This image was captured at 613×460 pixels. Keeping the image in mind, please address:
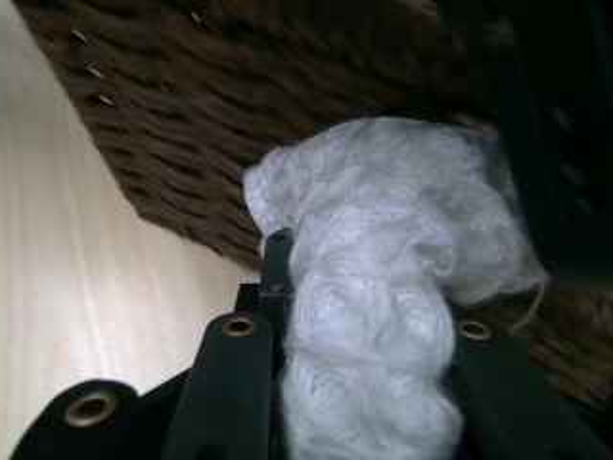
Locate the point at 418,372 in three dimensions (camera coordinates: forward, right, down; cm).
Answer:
(6.3, 1.7, 2.1)

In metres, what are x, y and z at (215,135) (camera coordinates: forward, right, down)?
(0.102, -0.022, -0.023)

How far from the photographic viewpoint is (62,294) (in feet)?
0.513

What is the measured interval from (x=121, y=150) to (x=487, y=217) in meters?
0.115

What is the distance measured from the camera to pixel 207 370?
0.205ft

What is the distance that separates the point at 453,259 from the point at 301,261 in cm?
2.5

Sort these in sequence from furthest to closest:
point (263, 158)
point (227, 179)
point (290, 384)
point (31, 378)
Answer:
point (31, 378) > point (227, 179) > point (263, 158) > point (290, 384)

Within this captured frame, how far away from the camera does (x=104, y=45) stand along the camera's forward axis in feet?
0.316

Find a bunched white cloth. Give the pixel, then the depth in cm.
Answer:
[384, 219], 6.8 cm

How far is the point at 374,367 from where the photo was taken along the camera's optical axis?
62 millimetres

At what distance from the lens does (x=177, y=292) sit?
162 millimetres

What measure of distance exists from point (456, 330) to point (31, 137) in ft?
0.682

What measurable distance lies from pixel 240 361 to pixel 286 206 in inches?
1.29

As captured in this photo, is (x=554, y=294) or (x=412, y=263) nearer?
(x=412, y=263)

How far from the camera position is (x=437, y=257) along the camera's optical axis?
68mm

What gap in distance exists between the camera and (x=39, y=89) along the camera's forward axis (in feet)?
0.689

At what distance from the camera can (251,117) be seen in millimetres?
92

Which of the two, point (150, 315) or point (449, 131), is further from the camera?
point (150, 315)
